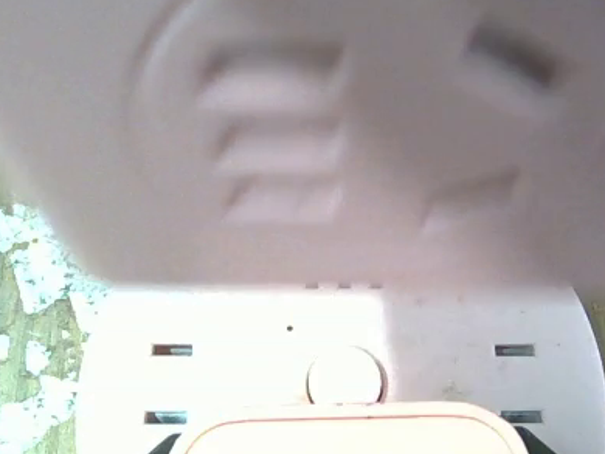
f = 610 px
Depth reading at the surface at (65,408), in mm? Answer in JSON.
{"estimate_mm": 142}

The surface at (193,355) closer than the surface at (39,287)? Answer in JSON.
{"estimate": true}

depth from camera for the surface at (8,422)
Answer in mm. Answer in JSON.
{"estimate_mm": 142}

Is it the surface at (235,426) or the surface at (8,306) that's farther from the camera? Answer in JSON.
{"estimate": "surface at (8,306)"}

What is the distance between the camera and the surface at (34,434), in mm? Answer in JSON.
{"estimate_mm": 140}

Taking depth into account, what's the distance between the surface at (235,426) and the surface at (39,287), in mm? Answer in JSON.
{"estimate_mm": 102}

